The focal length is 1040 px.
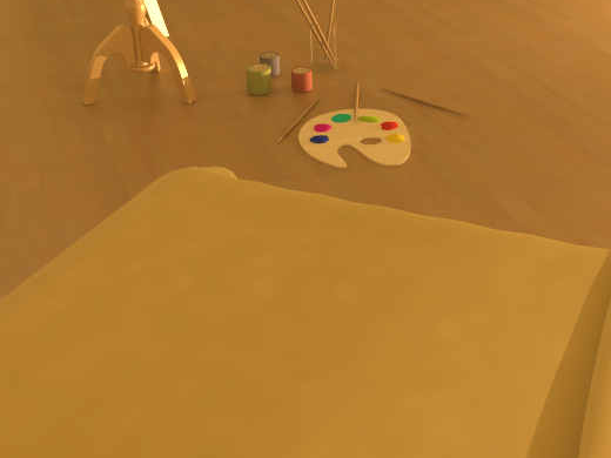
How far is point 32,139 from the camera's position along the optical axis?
2806 mm

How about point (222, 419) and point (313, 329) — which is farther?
point (313, 329)

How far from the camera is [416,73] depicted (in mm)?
3139

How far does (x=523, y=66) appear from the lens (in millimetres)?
3158

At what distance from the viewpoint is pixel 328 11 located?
12.2 ft

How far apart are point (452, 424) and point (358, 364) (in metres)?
0.14

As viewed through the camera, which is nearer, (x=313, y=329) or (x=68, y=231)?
(x=313, y=329)

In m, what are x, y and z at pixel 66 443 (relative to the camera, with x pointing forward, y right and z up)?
(1.07, -0.25, -0.22)

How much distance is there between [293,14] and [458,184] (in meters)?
1.43

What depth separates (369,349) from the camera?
3.94 feet

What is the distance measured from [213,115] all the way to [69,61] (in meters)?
0.71

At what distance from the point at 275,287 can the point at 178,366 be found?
7.7 inches

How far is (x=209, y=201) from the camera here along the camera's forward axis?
153 cm

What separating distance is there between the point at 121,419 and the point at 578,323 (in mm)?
534

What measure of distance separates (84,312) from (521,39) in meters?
2.41

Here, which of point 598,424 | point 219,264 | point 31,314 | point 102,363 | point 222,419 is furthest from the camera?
point 219,264

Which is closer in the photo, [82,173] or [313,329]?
[313,329]

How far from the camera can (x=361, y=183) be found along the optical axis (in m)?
2.51

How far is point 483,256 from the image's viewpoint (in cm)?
138

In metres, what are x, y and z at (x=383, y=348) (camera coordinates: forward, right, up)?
(1.20, 0.09, -0.13)

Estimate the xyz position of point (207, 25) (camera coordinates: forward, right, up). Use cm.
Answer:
(363, -35, 72)

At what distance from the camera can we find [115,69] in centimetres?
326

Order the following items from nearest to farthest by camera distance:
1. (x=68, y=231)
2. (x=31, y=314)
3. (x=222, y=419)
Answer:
(x=222, y=419) → (x=31, y=314) → (x=68, y=231)
